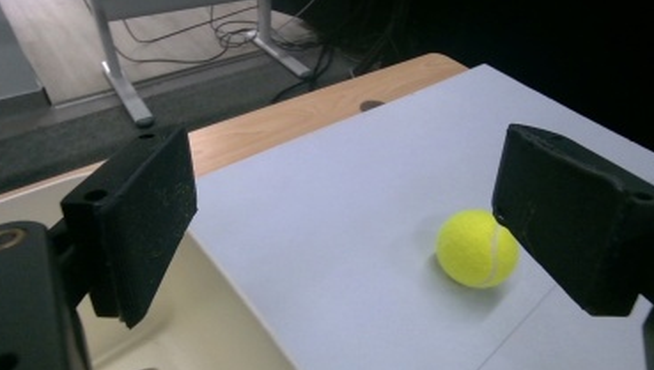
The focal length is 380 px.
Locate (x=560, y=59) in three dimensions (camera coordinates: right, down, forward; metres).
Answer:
(0.698, -0.376, 1.145)

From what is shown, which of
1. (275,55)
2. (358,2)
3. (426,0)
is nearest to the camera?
(426,0)

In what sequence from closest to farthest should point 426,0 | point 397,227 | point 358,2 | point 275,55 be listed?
1. point 397,227
2. point 426,0
3. point 358,2
4. point 275,55

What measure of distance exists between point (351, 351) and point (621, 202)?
0.833ft

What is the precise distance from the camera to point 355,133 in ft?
1.604

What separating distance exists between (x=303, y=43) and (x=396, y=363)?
2.073 meters

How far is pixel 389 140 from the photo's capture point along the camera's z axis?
488mm

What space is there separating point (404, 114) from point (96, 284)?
50.7 centimetres

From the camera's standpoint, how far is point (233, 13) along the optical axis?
7.735ft

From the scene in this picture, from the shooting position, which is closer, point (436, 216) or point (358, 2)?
point (436, 216)

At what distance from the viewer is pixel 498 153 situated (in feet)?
1.649

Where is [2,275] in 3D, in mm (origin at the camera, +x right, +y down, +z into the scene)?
(-47, 13, 55)

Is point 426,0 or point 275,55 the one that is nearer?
point 426,0

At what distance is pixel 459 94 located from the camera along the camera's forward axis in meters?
0.597

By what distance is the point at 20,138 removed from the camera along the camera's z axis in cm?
133.2

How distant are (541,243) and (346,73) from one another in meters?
1.959

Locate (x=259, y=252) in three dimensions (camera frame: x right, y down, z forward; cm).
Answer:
(-6.0, 6.0, 34.2)

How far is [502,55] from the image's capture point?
1313mm

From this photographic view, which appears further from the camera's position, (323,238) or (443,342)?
(323,238)

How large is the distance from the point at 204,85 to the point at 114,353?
1.622 meters

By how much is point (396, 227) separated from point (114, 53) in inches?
63.41

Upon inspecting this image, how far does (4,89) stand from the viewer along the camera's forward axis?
1376 millimetres

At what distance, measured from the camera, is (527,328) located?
0.323 metres
